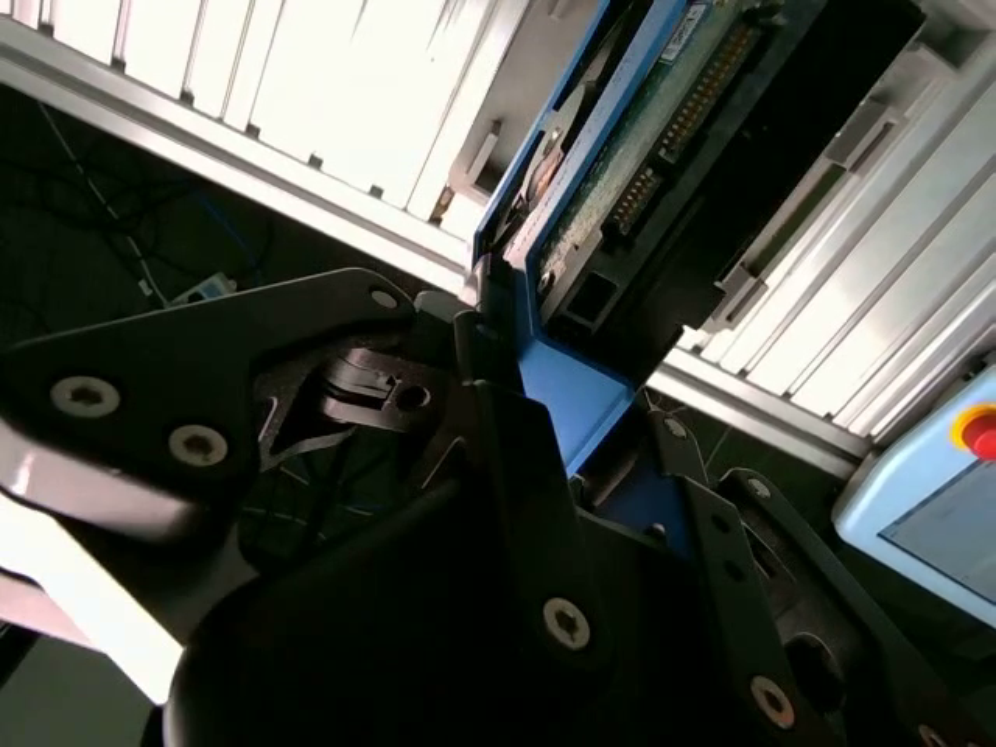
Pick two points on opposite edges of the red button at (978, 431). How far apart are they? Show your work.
True size ≈ 2.6 cm
Opposite edges: (978, 416), (978, 456)
Size in pixels = 456 - 416 = 40 px
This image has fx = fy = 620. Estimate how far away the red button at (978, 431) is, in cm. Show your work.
Depth = focal length · true size / size in pixels = 620 · 2.6 / 40 = 40.3 cm
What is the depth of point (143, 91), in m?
0.352
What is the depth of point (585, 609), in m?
0.069
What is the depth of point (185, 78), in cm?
34.9
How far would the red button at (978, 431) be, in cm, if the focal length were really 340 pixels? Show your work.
Depth = focal length · true size / size in pixels = 340 · 2.6 / 40 = 22.1 cm
